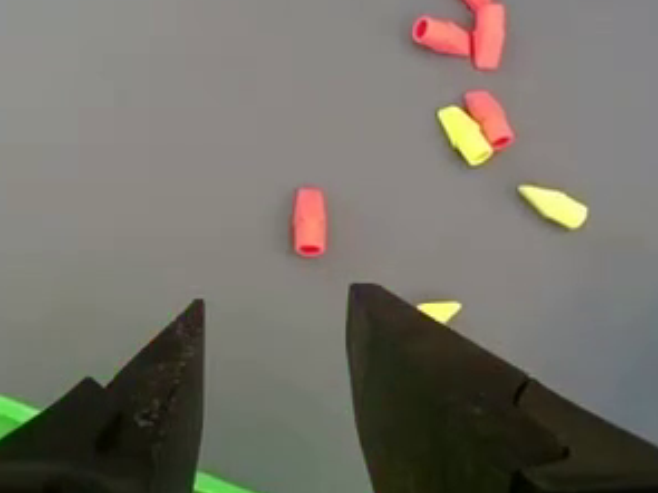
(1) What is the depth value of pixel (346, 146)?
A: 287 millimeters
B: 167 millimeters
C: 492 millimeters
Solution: A: 287 millimeters
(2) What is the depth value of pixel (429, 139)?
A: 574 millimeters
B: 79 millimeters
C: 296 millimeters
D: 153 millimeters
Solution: C: 296 millimeters
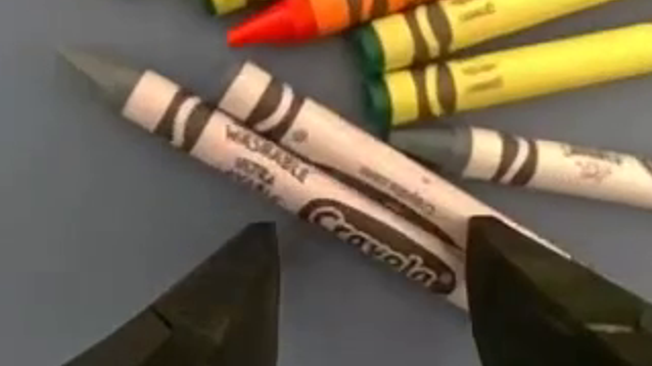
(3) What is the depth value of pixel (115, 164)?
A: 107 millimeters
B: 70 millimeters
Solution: A: 107 millimeters
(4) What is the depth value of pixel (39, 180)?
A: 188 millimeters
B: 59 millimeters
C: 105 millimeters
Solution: C: 105 millimeters
